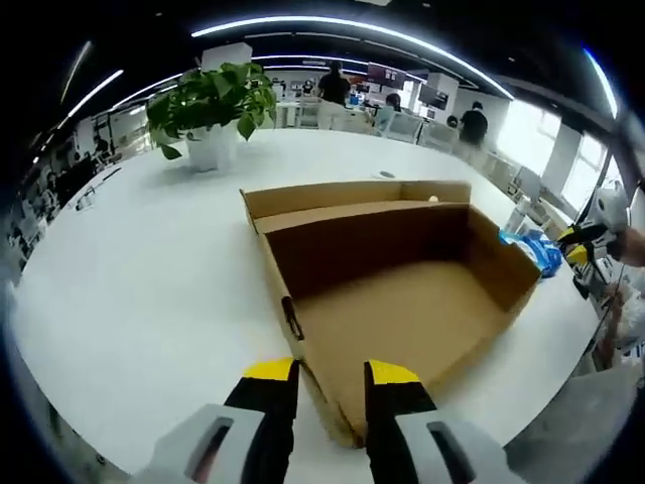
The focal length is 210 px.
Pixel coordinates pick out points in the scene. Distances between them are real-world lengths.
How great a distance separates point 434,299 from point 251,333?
0.211m

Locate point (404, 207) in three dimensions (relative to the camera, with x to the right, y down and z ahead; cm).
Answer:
(8.0, -6.0, 22.0)

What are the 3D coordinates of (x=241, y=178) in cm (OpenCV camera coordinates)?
(-20.2, -18.4, 41.8)

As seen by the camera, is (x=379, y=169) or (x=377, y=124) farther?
(x=377, y=124)

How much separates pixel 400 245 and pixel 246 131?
39.5 cm

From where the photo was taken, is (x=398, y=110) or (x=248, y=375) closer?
(x=248, y=375)

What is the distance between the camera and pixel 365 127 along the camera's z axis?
251.9 centimetres

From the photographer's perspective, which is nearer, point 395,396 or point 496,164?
point 395,396

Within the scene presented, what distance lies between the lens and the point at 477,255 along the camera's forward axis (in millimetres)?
266

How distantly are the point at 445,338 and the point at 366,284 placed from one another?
4.42 inches

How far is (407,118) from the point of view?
214.8 cm

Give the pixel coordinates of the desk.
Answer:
[131, 272]

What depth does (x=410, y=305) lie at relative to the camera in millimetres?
228

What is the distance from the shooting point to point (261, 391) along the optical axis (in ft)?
0.231

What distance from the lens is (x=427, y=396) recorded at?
6.7 centimetres

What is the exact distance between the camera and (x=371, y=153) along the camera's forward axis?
25.65 inches

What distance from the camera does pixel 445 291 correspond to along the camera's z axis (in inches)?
9.74

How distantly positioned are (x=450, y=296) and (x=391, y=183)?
0.801 ft
